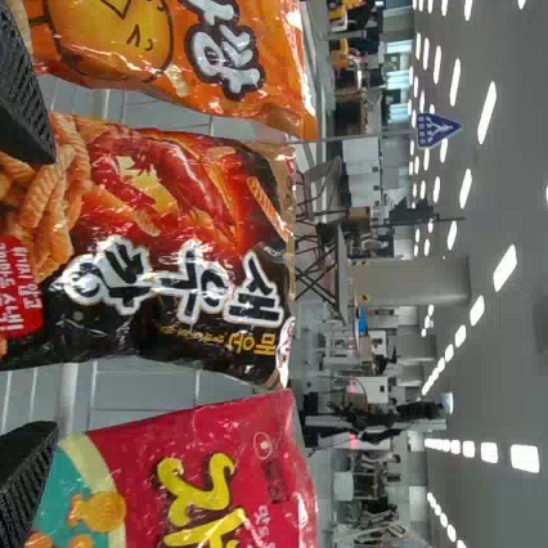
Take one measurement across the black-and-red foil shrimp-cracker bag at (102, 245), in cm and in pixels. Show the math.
Physical size ≈ 13.2 cm
Edges: (102, 357), (103, 122)
Size in pixels = sqrt((103 - 102)^2 + (357 - 122)^2) = 235 px
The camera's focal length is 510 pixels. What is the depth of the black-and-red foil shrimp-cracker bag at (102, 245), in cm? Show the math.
Distance = focal length * physical size / size in pixels = 510 * 13.2 / 235 = 28.6 cm
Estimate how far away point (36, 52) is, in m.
0.28
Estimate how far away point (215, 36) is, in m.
0.32
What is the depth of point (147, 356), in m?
0.30
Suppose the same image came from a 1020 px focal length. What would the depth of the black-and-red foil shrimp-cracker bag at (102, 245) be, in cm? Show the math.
Distance = focal length * physical size / size in pixels = 1020 * 13.2 / 235 = 57.3 cm
